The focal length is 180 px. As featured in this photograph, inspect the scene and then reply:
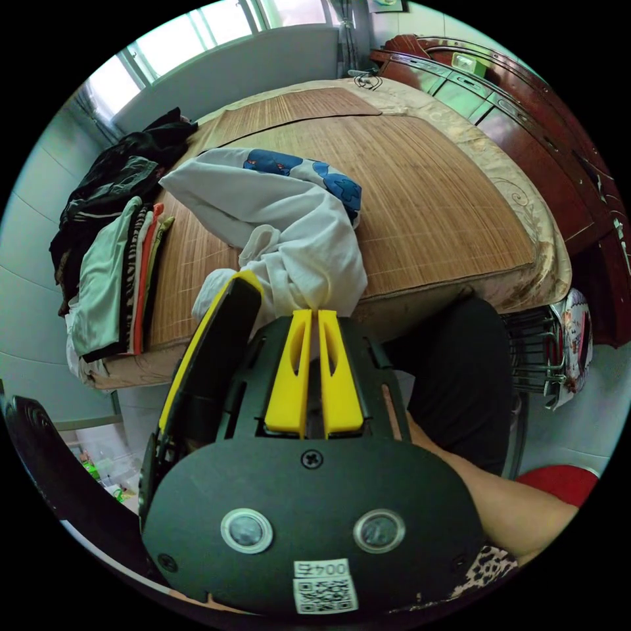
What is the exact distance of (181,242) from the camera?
0.386m

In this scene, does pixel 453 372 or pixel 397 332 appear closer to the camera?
pixel 453 372

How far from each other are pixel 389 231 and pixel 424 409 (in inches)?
13.45

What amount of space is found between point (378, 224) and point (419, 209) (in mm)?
119

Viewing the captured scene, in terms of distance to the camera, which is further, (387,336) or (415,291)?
(387,336)

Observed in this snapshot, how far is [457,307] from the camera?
0.293 m

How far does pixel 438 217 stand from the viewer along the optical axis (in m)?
0.317

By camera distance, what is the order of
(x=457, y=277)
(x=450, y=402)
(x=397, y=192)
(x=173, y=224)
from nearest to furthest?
(x=450, y=402) → (x=457, y=277) → (x=397, y=192) → (x=173, y=224)

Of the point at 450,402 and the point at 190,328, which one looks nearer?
the point at 450,402

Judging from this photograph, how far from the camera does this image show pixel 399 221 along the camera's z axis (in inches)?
12.72

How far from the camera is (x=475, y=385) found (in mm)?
203

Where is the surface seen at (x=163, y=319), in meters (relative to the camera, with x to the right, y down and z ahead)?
(-0.362, -0.002, 0.343)

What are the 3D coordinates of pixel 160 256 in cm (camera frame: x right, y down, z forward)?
(-45.0, -18.3, 39.0)

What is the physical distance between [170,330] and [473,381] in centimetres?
58.6

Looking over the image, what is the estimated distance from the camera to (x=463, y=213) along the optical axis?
314 millimetres

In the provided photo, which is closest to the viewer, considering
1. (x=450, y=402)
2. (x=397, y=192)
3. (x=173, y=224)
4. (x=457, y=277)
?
(x=450, y=402)

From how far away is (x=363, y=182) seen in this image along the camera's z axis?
35.6 cm

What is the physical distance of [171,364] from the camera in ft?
1.196

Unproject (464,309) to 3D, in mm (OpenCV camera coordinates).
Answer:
(278, -20, 280)

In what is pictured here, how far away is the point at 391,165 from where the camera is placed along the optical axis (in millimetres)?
364

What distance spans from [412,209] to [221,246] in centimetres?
43.3

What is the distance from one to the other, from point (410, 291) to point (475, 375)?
0.177 metres

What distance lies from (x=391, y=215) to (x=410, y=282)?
0.505 feet
